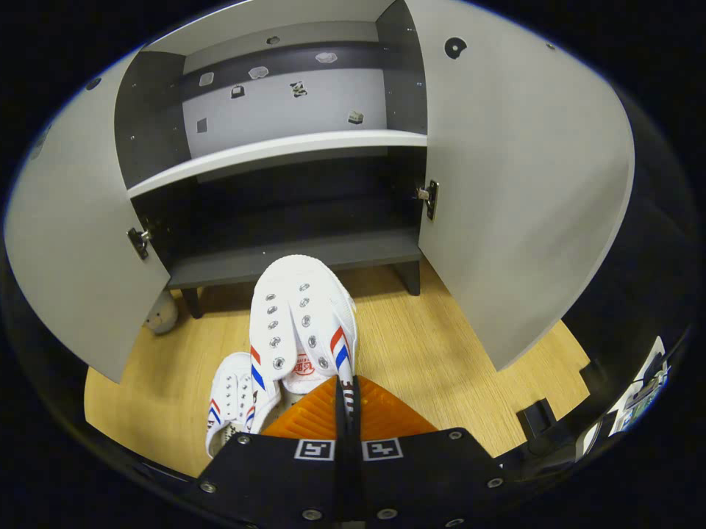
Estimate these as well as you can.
Q: Which is farther from the spot the photo was taken from, the floor seen at (461, 366) or the dark bottom shelf seen at (343, 249)?
A: dark bottom shelf
Q: For point (301, 447) and point (382, 95), whose distance to the camera is larger?
A: point (382, 95)
Q: Which is further into the scene, point (339, 400) or point (157, 247)?
A: point (157, 247)
